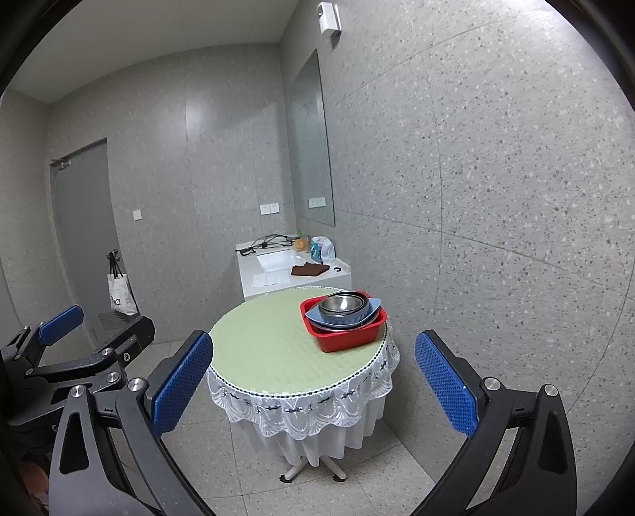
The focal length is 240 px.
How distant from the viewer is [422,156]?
2.267ft

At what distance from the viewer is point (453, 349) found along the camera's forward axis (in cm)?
70.9

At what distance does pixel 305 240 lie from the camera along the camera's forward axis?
1.98 meters

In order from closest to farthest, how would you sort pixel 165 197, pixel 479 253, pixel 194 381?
pixel 194 381
pixel 479 253
pixel 165 197

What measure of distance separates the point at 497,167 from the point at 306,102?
4.786 ft

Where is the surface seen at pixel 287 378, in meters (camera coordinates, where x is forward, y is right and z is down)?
(0.567, -0.069, 0.294)

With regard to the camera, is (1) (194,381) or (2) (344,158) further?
(2) (344,158)

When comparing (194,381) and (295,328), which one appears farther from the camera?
(295,328)

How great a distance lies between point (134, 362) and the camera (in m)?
1.79

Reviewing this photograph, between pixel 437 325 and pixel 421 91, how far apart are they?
2.608ft

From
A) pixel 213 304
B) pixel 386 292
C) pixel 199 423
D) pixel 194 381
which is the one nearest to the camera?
pixel 194 381

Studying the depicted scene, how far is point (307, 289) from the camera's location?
3.456ft

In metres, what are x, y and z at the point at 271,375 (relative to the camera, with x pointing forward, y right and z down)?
(0.581, -0.113, 0.294)

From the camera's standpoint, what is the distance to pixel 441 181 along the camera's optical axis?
0.65m

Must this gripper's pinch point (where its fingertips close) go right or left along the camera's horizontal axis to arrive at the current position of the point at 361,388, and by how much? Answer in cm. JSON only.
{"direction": "right", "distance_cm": 11.9}

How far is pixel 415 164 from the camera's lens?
0.73 m

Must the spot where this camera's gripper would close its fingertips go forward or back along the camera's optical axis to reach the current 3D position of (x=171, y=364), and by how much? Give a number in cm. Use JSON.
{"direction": "back", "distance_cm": 4.6}

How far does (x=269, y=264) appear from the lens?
173.8cm

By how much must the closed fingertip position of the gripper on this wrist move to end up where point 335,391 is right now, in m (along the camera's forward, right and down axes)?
(0.398, 0.046, 0.275)

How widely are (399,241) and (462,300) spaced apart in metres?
0.35

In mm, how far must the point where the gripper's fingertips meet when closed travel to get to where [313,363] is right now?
538

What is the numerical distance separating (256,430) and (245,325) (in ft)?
1.21

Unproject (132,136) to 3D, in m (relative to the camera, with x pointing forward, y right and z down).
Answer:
(1.576, -1.678, -1.146)

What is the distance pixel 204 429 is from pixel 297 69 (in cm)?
267.9

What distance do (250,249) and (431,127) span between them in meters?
1.76

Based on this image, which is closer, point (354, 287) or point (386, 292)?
point (386, 292)

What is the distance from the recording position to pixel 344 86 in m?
0.99
